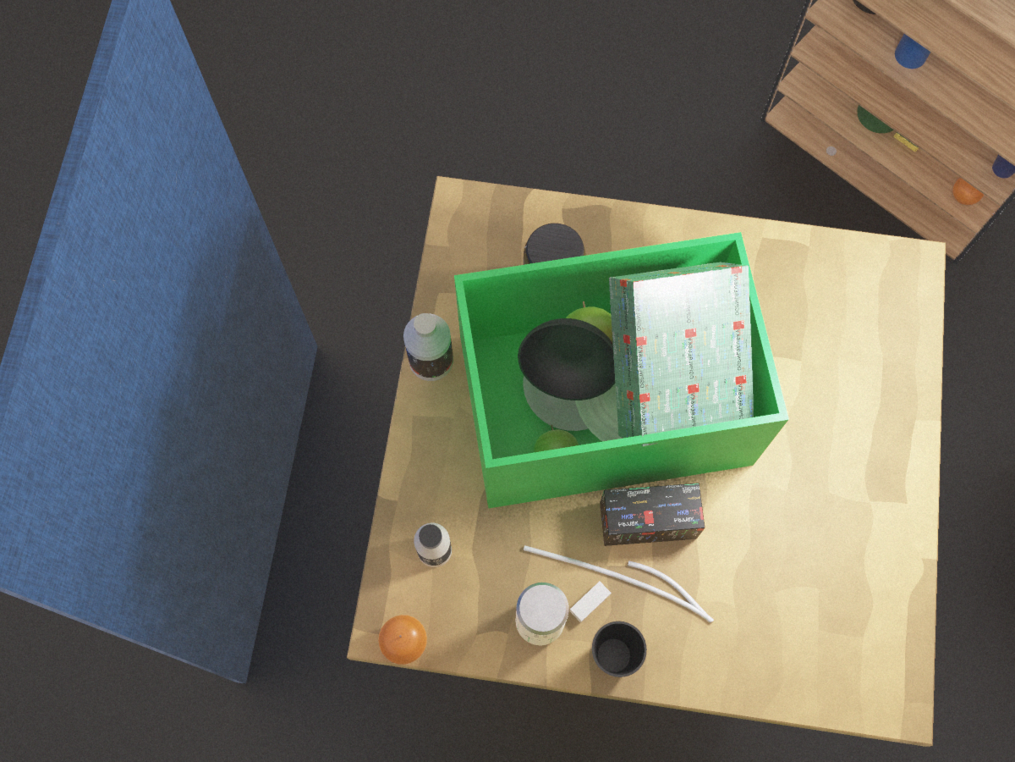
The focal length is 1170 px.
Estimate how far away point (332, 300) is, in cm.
271.0
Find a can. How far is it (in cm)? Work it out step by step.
Position in the image: (541, 613)
Edges: (516, 613), (567, 613)
Size in pixels = 567 − 516 = 51 px
Real size ≈ 6.5 cm
Distance from the camera = focal length × real size / size in pixels = 1170 × 6.5 / 51 = 149.1 cm
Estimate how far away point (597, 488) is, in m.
1.629
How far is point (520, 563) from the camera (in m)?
1.611
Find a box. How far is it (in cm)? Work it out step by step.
Position in the image: (682, 348)
Edges: (678, 268), (688, 427)
Size in pixels = √((688 − 678)² + (427 − 268)²) = 159 px
Real size ≈ 19.9 cm
Distance from the camera = focal length × real size / size in pixels = 1170 × 19.9 / 159 = 146.4 cm
